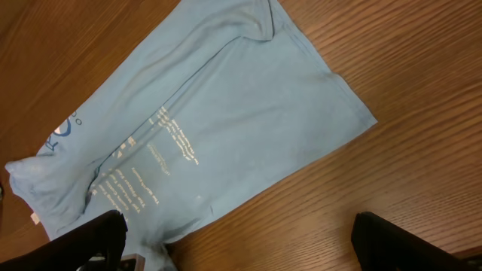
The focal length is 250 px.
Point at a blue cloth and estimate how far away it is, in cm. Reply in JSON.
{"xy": [223, 106], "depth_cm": 39.2}
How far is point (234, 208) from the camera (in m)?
0.41
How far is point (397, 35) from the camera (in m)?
0.30
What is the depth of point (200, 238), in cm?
44.6
